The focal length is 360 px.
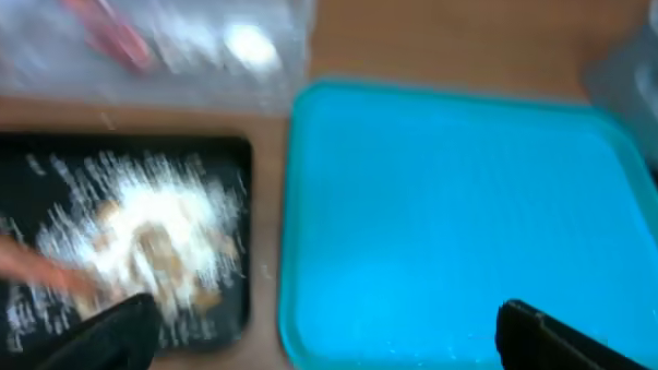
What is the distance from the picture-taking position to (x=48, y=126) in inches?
13.53

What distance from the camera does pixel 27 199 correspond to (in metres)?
0.304

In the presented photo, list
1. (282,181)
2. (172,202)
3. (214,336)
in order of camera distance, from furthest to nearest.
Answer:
(282,181) → (172,202) → (214,336)

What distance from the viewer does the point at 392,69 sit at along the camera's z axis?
1.464ft

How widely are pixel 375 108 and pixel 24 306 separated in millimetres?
367

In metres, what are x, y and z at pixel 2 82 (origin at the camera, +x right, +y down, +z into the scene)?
(-0.324, -0.102, 0.351)

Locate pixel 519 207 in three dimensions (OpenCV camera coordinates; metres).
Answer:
(0.203, 0.024, 0.373)

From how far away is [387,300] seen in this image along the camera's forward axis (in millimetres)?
310

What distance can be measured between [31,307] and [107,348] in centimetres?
27.2

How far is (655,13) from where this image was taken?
1.363 ft

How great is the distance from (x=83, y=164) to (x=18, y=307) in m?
0.127

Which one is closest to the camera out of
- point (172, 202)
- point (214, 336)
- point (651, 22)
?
point (214, 336)

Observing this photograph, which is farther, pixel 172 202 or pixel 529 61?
pixel 529 61

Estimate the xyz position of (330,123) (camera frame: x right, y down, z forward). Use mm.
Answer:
(1, -67, 389)

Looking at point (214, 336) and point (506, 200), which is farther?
point (506, 200)

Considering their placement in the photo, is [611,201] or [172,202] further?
[611,201]

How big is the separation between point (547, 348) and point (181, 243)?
28.1 centimetres

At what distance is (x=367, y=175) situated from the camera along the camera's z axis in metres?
0.365

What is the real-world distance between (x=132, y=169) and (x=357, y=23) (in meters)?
0.334

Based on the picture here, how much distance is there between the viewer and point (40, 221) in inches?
11.71

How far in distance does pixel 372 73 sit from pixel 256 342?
0.325 metres

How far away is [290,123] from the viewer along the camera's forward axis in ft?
1.261

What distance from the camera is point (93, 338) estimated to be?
7.0 cm
